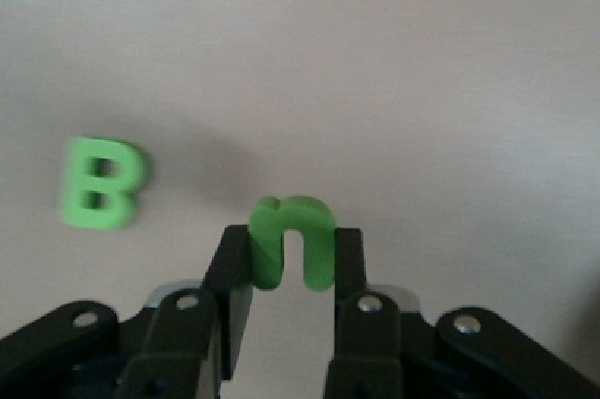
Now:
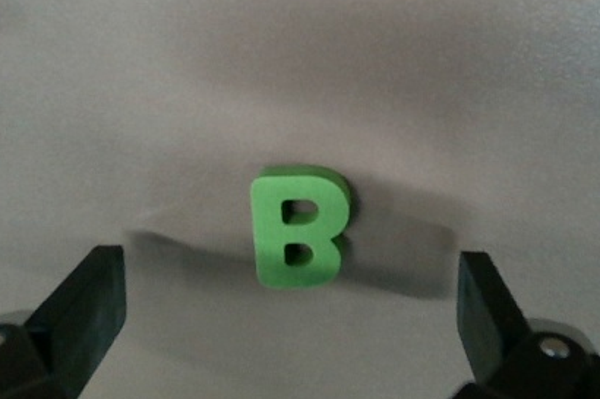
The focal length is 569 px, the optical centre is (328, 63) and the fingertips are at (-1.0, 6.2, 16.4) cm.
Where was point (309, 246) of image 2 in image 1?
[108, 196]
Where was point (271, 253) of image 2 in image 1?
[80, 198]
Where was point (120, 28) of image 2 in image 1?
[4, 16]
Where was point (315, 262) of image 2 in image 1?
[112, 209]
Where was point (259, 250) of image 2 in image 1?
[70, 195]
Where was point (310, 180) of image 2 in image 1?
[115, 145]
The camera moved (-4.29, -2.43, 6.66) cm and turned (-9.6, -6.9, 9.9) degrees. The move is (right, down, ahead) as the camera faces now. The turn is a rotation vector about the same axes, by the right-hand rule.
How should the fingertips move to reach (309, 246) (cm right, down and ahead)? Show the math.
Same point in image 1: (108, 196)
Lens distortion: small
With the camera's turn undone = (108, 196) rotated by (9.6, 6.9, -9.9) degrees = (205, 123)
Parallax in y = 123 − 246 = -123 px
Pixels from centre = 123 − 63 = 60 px
Depth = (focal length × move down − pixels from centre × move ahead) ÷ parallax = (569 × (-2.43) − 60 × 6.66) ÷ (-123) = (-1382.67 − 399.6) ÷ (-123) = -1782.27 ÷ (-123) = 14.5 cm
Right of the camera = (x − centre x) × depth ÷ focal length = (309 − 328) × 14.5 ÷ 569 = -0.5 cm
Down from the camera = (y − centre y) × depth ÷ focal length = (246 − 63) × 14.5 ÷ 569 = 4.7 cm
From the fingertips = (right, down, depth) − fingertips = (-0.5, 4.7, 14.5) − (-1.0, 6.2, 16.4) = (0.5, -1.5, -1.9) cm
Would the fingertips close on that exact spot? maybe
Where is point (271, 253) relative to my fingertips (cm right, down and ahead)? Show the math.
Same point in image 1: (80, 198)
Lens distortion: small
With the camera's turn undone = (80, 198) rotated by (9.6, 6.9, -9.9) degrees = (180, 129)
Parallax in y = 129 − 253 = -124 px
Pixels from centre = 129 − 63 = 66 px
Depth = (focal length × move down − pixels from centre × move ahead) ÷ parallax = (569 × (-2.43) − 66 × 6.66) ÷ (-124) = (-1382.67 − 439.56) ÷ (-124) = -1822.23 ÷ (-124) = 14.7 cm
Right of the camera = (x − centre x) × depth ÷ focal length = (271 − 328) × 14.7 ÷ 569 = -1.5 cm
Down from the camera = (y − centre y) × depth ÷ focal length = (253 − 63) × 14.7 ÷ 569 = 4.9 cm
From the fingertips = (right, down, depth) − fingertips = (-1.5, 4.9, 14.7) − (-1.0, 6.2, 16.4) = (-0.5, -1.3, -1.7) cm
Would the fingertips close on that exact spot? maybe
